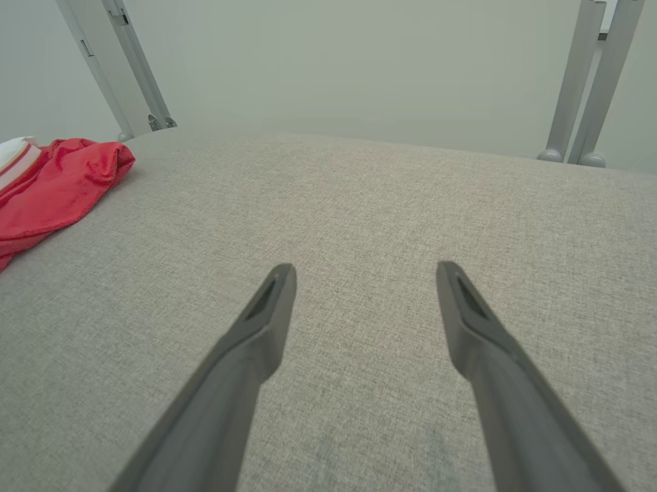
the garment at column 18, row 197 z distance from camera - 0.369 metres
depth reading for point column 382, row 133 - 0.740 metres
the garment at column 18, row 197 to point column 327, row 66 dist - 0.558 metres
point column 321, row 60 z-depth - 0.706 metres
